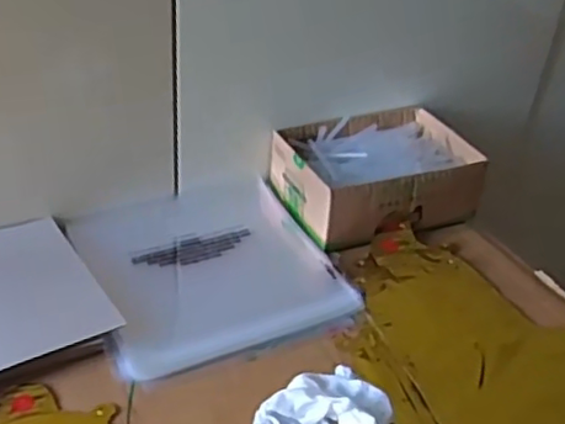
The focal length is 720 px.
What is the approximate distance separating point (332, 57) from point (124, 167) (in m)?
0.275

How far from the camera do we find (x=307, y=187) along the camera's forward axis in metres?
0.693

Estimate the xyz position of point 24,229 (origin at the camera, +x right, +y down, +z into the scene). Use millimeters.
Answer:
(-234, 16, 658)

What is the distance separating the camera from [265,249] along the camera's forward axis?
0.689 metres

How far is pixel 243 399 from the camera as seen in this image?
1.782 ft

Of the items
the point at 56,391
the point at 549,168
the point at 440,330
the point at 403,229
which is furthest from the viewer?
the point at 549,168

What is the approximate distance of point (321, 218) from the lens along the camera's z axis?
26.70 inches

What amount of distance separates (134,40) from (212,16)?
91mm

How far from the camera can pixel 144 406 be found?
531mm

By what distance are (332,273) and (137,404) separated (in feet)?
0.703

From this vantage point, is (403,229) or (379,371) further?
(403,229)

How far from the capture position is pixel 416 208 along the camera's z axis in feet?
2.337

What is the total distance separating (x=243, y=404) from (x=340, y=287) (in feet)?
0.494

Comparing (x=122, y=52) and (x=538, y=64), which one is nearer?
(x=122, y=52)

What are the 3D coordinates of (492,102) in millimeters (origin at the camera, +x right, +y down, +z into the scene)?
(262, -135, 897)

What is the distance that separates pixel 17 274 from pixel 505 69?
1.969ft

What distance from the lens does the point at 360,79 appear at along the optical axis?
85.2 centimetres

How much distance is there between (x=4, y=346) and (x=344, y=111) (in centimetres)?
47.3

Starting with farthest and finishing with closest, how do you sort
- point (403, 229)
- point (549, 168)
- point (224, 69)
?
point (549, 168)
point (224, 69)
point (403, 229)

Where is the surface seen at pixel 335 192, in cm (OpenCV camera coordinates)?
(4.9, -1.7, 66.3)

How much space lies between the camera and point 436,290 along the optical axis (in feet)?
2.110

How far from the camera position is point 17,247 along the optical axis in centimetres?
63.6

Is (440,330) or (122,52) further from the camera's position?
(122,52)
